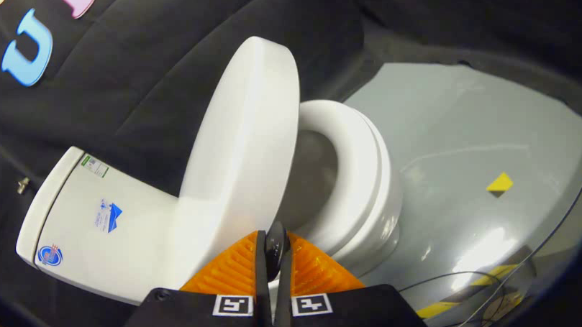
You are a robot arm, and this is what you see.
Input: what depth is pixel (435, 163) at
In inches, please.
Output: Approximately 19.7in.
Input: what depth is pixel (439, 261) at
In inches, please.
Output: Approximately 14.3in.
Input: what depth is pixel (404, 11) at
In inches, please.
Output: Approximately 22.4in.
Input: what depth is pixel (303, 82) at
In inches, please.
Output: Approximately 32.3in.
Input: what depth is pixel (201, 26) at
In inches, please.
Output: Approximately 22.9in.
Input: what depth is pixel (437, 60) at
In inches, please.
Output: Approximately 25.3in.
